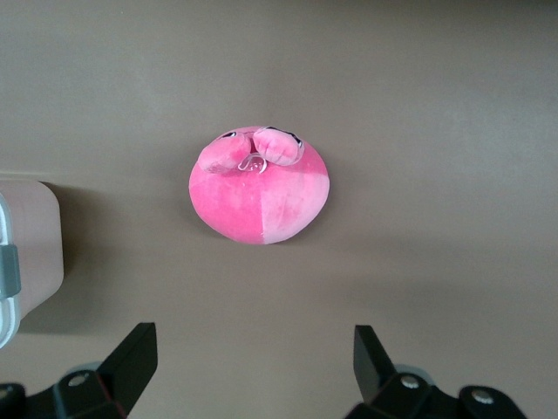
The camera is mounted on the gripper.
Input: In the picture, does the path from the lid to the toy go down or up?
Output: up
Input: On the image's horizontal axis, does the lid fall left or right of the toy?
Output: left
